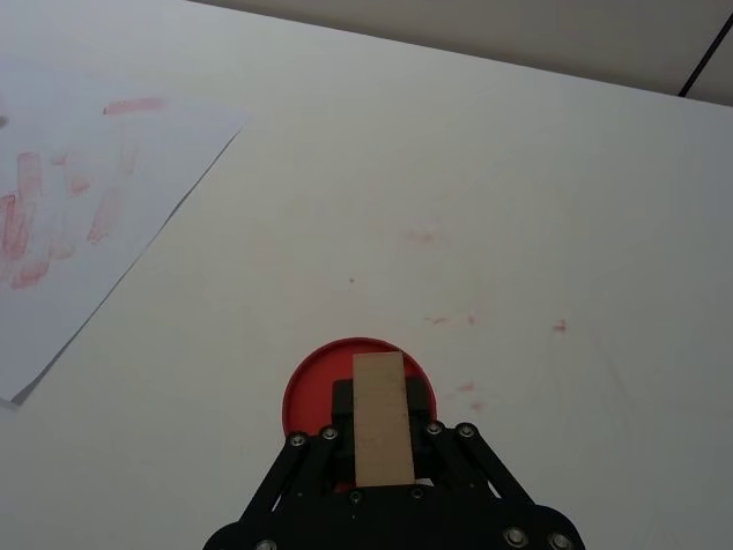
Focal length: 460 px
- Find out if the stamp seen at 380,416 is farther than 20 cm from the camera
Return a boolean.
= False
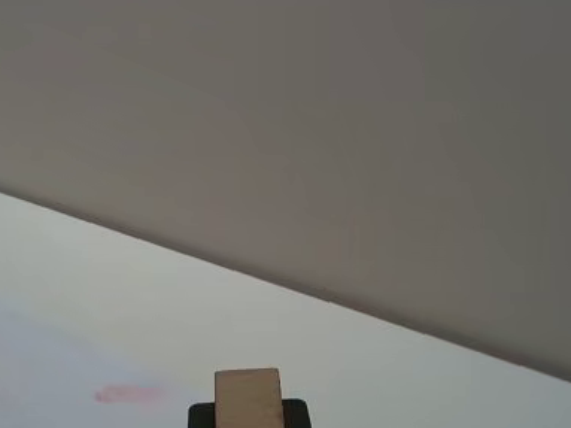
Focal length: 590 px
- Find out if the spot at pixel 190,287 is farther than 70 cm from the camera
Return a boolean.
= False
